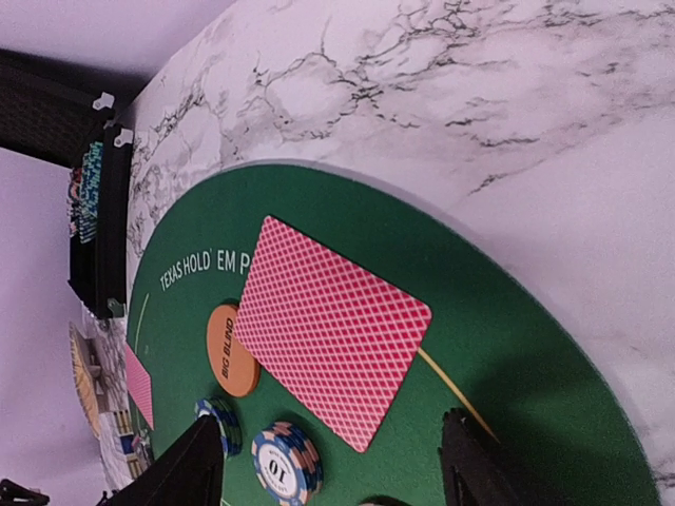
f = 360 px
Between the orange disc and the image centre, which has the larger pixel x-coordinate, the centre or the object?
the centre
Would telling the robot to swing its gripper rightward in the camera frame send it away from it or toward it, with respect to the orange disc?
away from it
